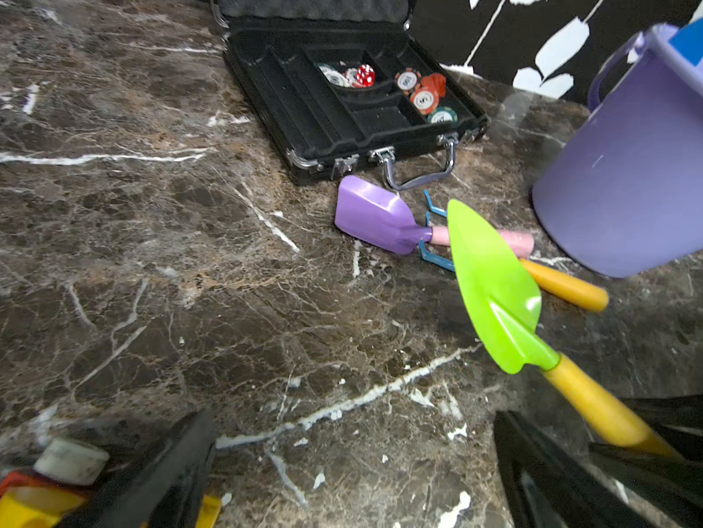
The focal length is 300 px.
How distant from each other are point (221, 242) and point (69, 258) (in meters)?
0.098

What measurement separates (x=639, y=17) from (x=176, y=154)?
79.9 cm

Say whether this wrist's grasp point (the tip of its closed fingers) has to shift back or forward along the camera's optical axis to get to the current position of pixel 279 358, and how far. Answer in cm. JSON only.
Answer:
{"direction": "forward", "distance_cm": 11.6}

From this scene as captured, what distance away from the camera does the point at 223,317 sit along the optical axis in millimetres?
215

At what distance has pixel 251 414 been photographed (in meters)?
0.192

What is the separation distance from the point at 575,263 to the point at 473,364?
0.692ft

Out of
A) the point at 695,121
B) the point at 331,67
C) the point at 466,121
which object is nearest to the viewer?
the point at 695,121

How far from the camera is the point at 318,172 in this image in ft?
0.921

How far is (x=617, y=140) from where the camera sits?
0.278 m

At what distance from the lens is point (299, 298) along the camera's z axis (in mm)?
238

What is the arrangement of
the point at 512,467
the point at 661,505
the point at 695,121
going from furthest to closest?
the point at 695,121
the point at 661,505
the point at 512,467

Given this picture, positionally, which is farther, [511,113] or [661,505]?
[511,113]

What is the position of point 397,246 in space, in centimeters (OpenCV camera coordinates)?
(4.3, -1.6, 27.7)

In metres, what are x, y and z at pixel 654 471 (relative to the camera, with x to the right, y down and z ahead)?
(0.154, 0.099, 0.153)

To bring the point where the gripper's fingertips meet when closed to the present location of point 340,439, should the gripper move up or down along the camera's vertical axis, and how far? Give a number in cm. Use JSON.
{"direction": "down", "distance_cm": 6.1}

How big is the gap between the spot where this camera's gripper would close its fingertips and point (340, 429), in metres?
0.119

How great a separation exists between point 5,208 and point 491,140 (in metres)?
0.533

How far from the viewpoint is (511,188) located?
39.6cm

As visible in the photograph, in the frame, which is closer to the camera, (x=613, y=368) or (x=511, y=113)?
(x=613, y=368)

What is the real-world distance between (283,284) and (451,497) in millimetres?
183

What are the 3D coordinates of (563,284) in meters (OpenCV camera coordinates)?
(0.218, 0.020, 0.304)

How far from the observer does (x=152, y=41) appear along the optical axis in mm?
338

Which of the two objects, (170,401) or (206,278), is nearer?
(170,401)

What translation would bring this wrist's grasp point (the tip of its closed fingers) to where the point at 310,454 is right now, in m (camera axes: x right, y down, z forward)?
(-0.026, 0.065, 0.094)

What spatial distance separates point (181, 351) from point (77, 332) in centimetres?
6.2

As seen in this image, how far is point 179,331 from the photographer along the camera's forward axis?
0.666ft

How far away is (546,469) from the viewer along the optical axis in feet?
0.227
